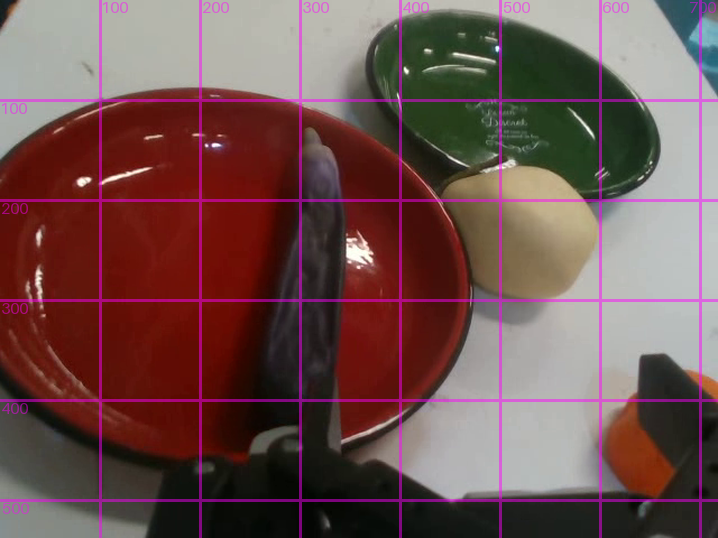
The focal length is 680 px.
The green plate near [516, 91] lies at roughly 55.2 centimetres from the camera.
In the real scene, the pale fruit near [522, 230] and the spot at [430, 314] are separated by 6.7 centimetres, point to point.
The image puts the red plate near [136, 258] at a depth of 35.5 centimetres.
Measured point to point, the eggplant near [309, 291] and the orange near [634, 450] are 17.1 centimetres apart.
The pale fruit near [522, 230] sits 36.1 centimetres from the camera.
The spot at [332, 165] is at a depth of 38.8 centimetres.
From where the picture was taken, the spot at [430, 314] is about 35.7 centimetres away.
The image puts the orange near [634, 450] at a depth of 32.4 centimetres.
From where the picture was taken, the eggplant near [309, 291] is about 32.2 centimetres away.
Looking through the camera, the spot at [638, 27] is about 70.2 centimetres away.
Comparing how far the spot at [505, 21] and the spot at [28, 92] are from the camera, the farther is the spot at [505, 21].
